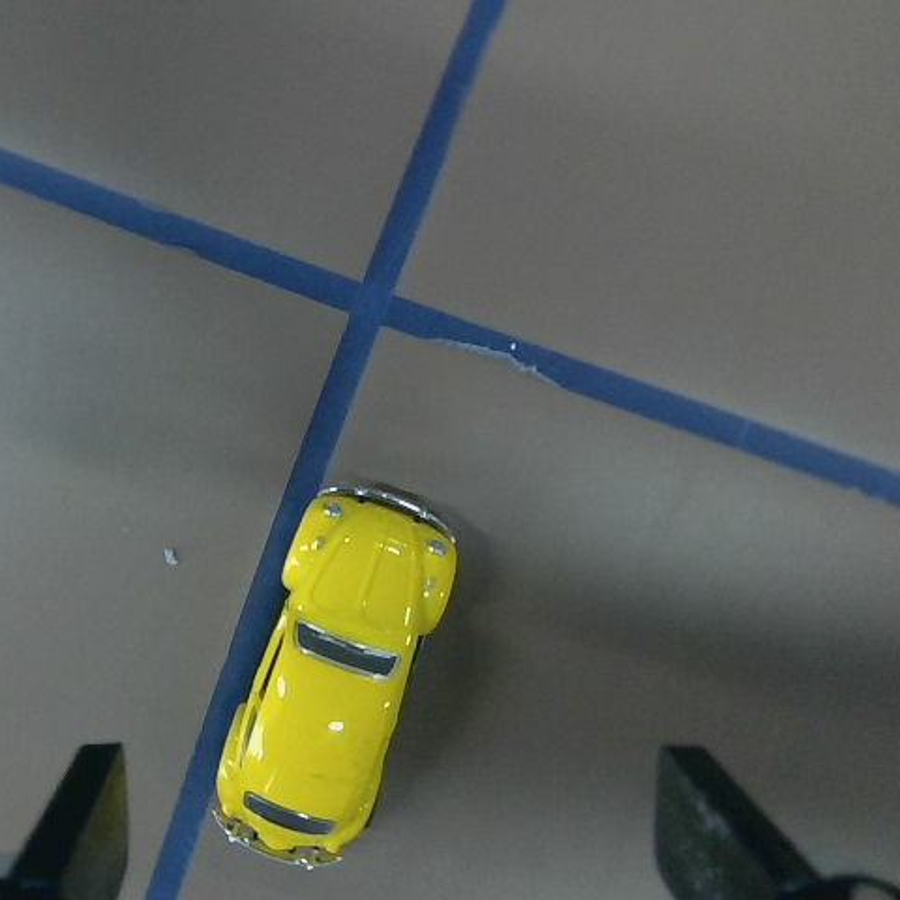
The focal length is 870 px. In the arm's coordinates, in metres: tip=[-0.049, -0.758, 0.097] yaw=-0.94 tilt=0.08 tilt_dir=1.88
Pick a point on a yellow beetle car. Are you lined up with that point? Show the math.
Yellow beetle car: at (370, 567)
Spot straight below the gripper: (384, 650)
Offset right in the picture ≈ -0.004 m
Offset up in the picture ≈ 0.022 m
Picture right, in the arm's axes = (cos(yaw), sin(yaw)) = (cos(-0.94), sin(-0.94)) = (0.590, -0.808)
Picture up, in the arm's axes = (-sin(yaw), cos(yaw)) = (0.808, 0.590)
Move = offset right · picture right + offset up · picture up = -0.004 · (0.590, -0.808) + 0.022 · (0.808, 0.590) = (0.015, 0.016) m
Goal = tip + move = (-0.049, -0.758) + (0.015, 0.016) = (-0.034, -0.742) m
Distance to move = √(0.015² + 0.016²) = 0.022 m
Lined up (within 0.02 m)? 0.022 ≥ 0.02, so no
